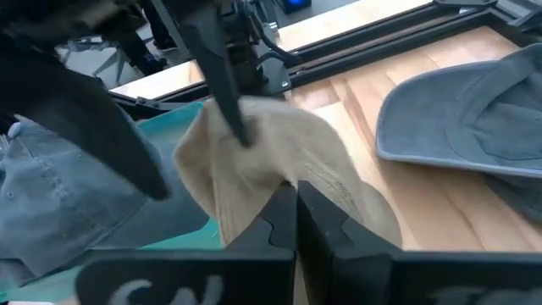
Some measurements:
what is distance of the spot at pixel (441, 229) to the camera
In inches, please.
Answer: 10.1 in
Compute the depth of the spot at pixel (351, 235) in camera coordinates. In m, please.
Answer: 0.065 m
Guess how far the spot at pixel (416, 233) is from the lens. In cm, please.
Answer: 25.9 cm
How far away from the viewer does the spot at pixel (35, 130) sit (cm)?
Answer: 27.7 cm
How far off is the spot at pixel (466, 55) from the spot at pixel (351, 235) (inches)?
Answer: 16.9 in
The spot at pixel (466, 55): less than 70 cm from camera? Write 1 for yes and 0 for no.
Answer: 1
